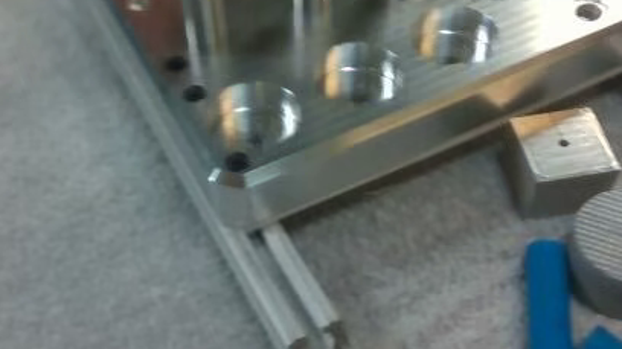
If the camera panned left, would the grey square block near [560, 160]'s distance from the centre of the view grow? Yes
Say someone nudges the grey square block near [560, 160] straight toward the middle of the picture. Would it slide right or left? Left
